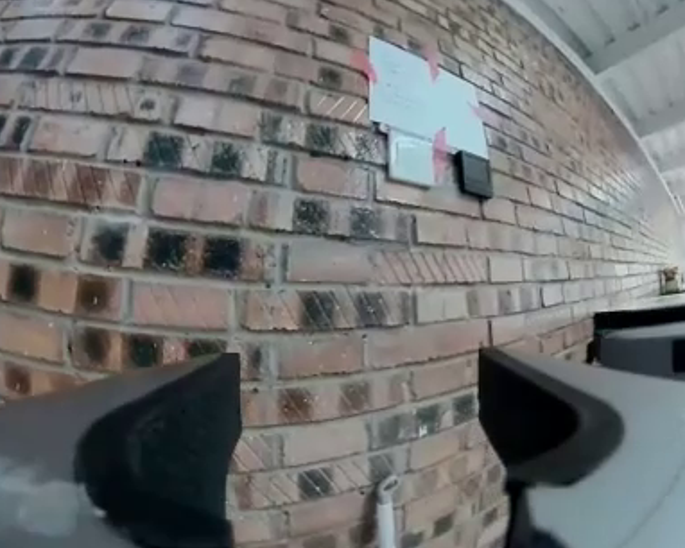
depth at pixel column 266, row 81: 33.0 cm
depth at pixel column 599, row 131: 93.2 cm
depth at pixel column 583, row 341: 62.4 cm
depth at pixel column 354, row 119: 38.1 cm
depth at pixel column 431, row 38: 47.3 cm
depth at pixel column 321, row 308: 35.1 cm
